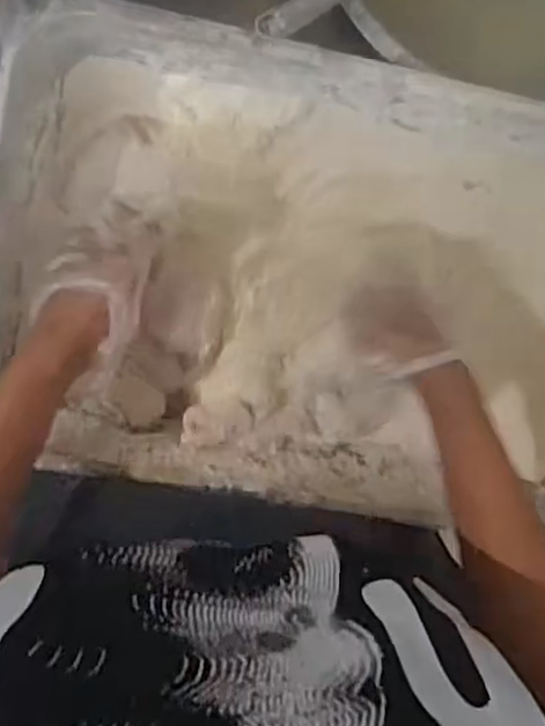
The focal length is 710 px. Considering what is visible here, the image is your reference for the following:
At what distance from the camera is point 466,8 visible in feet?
1.884

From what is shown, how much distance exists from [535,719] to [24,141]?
47.0 cm

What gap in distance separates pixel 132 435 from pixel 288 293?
163 millimetres

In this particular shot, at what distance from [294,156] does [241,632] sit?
40.0 cm

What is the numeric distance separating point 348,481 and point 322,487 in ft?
0.092

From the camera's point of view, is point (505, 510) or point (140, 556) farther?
point (505, 510)

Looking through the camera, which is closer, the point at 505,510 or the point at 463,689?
the point at 463,689

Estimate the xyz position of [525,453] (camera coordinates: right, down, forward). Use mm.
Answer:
(230, 80, 656)

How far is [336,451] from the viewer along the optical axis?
0.623 metres

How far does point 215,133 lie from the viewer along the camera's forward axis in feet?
1.972

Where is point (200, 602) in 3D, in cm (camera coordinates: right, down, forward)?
(-3.3, 11.2, 36.5)

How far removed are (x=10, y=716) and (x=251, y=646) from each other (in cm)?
10.7

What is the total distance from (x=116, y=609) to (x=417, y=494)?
0.287 metres

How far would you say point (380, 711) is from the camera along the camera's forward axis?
0.312 meters

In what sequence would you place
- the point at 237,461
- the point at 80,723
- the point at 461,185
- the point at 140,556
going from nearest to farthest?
the point at 80,723 < the point at 140,556 < the point at 237,461 < the point at 461,185

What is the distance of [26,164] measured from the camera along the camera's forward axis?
529 mm

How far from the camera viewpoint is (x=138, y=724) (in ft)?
0.984

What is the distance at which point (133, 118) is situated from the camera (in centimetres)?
60.0

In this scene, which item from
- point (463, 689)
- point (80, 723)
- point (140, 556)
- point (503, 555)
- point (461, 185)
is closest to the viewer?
point (80, 723)

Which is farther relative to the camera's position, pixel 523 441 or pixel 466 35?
pixel 523 441

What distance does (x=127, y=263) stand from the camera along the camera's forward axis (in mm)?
465

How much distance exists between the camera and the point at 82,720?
294 mm

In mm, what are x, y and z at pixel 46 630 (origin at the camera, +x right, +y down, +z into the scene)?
(-93, 109, 322)
